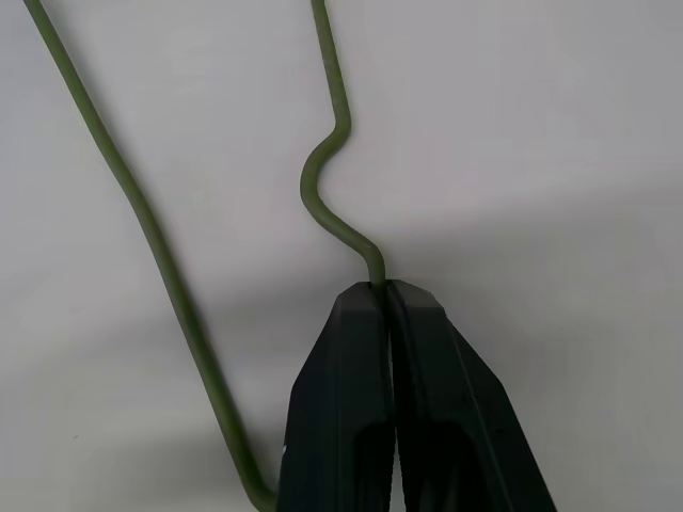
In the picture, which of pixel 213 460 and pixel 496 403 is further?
pixel 213 460

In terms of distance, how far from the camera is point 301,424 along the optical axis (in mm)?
61

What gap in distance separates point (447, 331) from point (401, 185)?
4.4cm

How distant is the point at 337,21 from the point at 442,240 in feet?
0.216

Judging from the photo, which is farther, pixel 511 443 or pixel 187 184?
pixel 187 184

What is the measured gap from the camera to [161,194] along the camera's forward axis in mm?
106

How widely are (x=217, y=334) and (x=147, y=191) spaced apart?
0.041m

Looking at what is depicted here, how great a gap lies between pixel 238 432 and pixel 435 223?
2.64 inches

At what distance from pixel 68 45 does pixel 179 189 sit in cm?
5.3

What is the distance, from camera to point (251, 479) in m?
0.091

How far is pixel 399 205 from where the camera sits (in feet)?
0.338

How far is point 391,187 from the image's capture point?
104mm

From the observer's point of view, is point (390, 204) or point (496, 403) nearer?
point (496, 403)

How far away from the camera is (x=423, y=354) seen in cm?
6.8

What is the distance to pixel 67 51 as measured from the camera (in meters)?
0.113

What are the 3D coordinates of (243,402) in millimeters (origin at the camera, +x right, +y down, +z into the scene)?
(-22, 34, 97)

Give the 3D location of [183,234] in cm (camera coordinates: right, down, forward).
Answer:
(-3.8, -0.5, 10.4)

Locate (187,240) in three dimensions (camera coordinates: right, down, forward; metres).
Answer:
(-0.037, -0.004, 0.104)

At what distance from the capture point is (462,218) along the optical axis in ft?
0.340

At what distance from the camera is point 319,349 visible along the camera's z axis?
72mm

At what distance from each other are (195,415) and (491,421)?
6.7 centimetres
